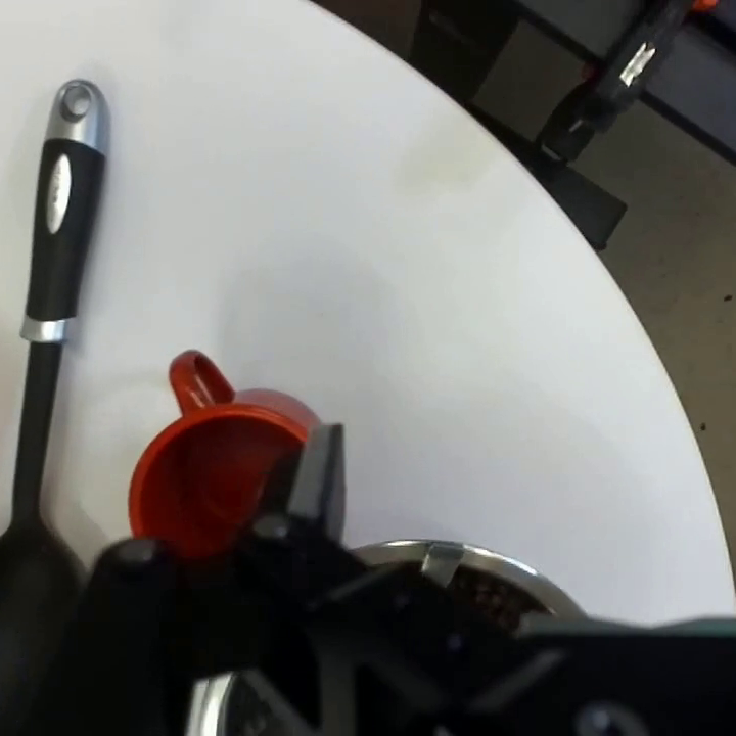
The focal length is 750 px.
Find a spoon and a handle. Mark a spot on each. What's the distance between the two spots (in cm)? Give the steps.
Spoon: at (11, 599), depth ≈ 38.7 cm
Handle: at (71, 175), depth ≈ 36.3 cm
Gap in the image plane ≈ 21.7 cm
Depth gap = 38.7 − 36.3 = 2.4 cm
Total distance = √(gap in the image plane² + depth gap²) = √(21.7² + 2.4²) = 21.8 cm
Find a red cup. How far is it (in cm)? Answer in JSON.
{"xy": [216, 451], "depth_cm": 40.4}
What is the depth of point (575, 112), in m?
0.39
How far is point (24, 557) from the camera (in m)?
0.39
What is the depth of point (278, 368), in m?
0.40
